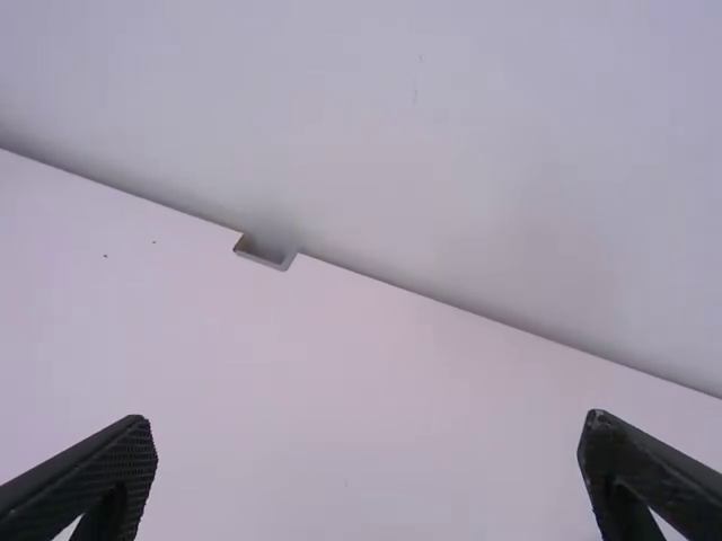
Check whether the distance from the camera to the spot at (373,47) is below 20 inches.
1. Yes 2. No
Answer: 1
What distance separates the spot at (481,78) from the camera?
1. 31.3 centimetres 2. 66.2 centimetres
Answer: 1
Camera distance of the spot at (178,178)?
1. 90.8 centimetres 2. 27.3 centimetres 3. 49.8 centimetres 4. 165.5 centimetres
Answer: 3
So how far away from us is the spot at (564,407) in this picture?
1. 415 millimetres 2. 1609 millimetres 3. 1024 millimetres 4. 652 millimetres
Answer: 1
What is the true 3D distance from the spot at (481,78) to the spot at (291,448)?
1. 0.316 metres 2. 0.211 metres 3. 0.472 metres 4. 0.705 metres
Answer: 1
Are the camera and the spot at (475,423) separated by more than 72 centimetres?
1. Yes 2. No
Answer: 2
